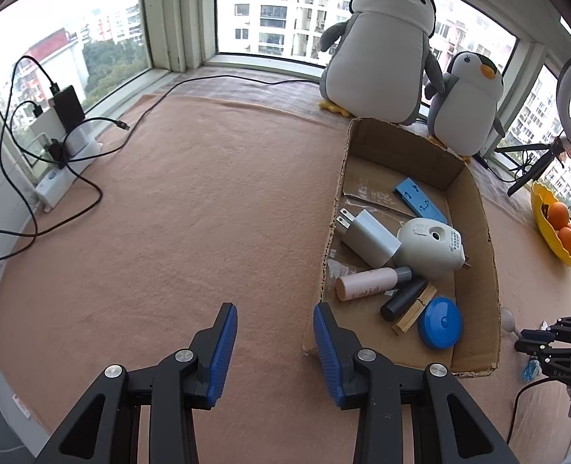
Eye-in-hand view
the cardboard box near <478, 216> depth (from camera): 21 cm.
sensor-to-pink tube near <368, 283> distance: 19 cm.
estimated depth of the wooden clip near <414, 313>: 18 cm.
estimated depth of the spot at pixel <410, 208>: 26 cm.
